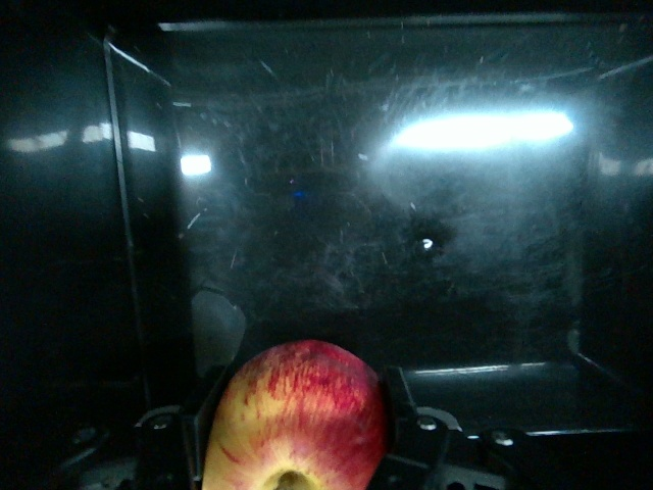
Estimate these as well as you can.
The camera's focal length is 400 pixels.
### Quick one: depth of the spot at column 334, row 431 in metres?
Around 0.127 meters.

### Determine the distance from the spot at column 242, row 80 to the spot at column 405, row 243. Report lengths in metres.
Around 0.110 meters.

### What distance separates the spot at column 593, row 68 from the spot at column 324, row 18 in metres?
Around 0.129 meters.

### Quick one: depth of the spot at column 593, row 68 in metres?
Around 0.186 meters.

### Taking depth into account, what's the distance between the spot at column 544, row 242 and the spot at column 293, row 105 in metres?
Around 0.142 meters.

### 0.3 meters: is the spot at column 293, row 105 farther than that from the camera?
No.

